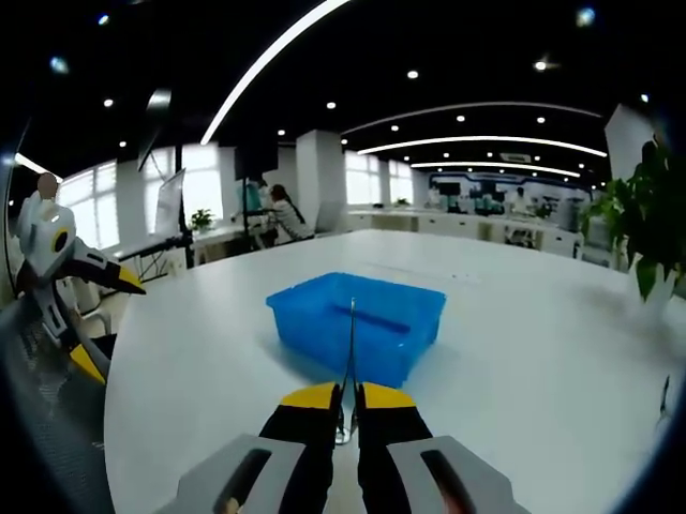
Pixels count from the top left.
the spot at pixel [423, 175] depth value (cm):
528
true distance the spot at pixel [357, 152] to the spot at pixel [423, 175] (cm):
182
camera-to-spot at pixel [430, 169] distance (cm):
517
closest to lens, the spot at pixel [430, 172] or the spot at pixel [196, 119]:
spot at pixel [196, 119]
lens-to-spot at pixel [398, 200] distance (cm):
534
